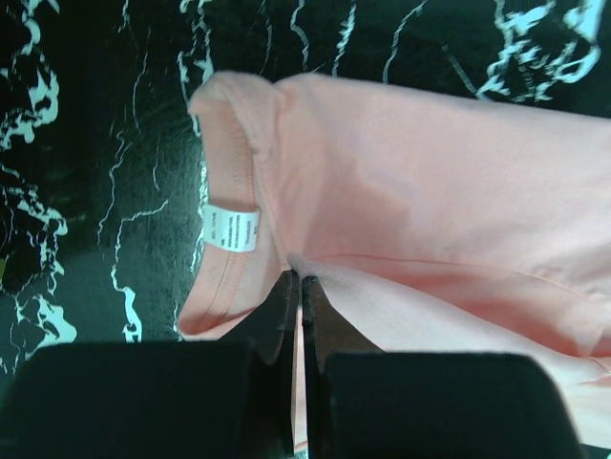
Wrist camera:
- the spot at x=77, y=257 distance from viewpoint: 0.236 m
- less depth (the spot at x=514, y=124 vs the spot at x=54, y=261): the spot at x=514, y=124
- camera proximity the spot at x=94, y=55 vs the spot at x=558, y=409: the spot at x=558, y=409
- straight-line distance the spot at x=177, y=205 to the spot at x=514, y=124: 0.196 m
